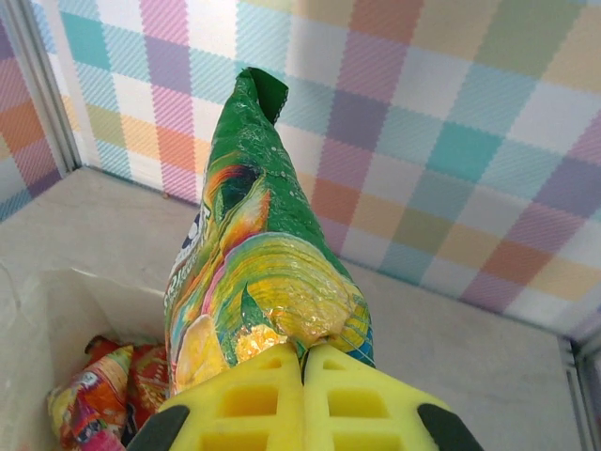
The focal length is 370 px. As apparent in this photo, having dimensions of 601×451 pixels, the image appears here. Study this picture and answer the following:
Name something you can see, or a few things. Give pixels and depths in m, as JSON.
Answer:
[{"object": "green-yellow packet", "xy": [264, 272], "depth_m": 0.099}]

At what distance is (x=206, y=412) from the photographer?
0.204 feet

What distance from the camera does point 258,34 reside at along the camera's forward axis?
22.44 inches

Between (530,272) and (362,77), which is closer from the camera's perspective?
(362,77)

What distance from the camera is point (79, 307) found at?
419 mm

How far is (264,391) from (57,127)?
0.961 m

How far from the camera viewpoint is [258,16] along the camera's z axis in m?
0.553

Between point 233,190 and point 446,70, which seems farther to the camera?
point 446,70

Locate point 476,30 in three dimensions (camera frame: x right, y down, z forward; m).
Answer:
(0.234, -0.254, 0.473)

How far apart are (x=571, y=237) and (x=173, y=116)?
0.749m

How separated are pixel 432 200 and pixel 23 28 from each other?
817mm

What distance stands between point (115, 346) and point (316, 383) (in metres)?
0.452

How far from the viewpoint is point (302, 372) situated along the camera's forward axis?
7.7 cm

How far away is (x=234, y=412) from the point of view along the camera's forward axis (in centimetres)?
7.2

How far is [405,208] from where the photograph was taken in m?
0.677

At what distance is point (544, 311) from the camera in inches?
28.27

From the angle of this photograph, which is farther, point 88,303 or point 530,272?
point 530,272

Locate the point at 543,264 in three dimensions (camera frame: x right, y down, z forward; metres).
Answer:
(0.443, 0.068, 0.656)
